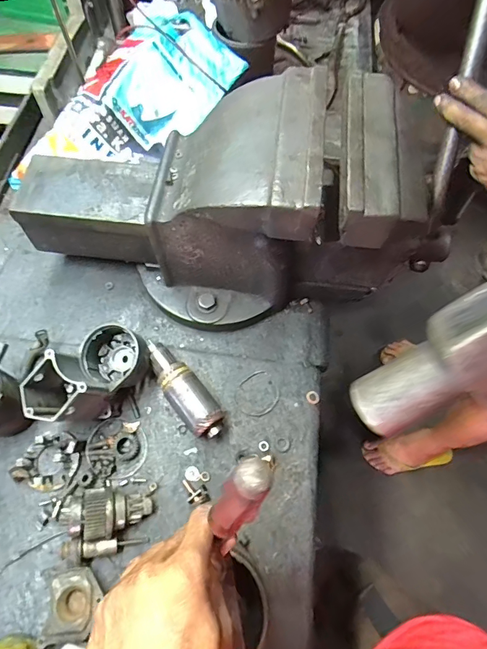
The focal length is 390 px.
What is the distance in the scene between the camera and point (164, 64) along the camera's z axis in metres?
0.64

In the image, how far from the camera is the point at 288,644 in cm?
45.4

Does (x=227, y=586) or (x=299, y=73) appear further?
(x=299, y=73)

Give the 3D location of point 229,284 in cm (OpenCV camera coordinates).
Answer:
(-2.2, -6.0, 57.0)

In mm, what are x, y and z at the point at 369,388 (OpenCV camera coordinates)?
(54, 27, 167)

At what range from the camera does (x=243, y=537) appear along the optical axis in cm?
48.5

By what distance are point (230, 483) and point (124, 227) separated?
0.36m

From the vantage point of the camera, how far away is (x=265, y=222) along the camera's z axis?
375 mm

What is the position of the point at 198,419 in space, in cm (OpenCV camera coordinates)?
(-5.7, 12.0, 49.0)

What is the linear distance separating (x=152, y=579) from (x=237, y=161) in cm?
35.5

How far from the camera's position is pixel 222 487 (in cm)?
50.8

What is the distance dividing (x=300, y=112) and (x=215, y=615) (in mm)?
432

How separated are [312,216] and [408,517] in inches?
63.39

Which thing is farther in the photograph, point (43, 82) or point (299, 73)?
point (43, 82)

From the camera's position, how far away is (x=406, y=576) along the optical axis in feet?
5.12

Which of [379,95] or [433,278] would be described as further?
[433,278]

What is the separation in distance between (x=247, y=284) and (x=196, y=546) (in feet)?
1.21

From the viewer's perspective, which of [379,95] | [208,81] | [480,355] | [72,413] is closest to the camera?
[480,355]

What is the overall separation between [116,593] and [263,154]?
0.38 meters

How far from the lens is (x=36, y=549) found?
466 mm

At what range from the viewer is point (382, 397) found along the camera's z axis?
16.1 centimetres

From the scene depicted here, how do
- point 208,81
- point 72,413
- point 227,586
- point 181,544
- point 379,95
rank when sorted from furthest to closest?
point 208,81 → point 72,413 → point 379,95 → point 227,586 → point 181,544

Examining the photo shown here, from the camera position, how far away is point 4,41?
93.4 cm
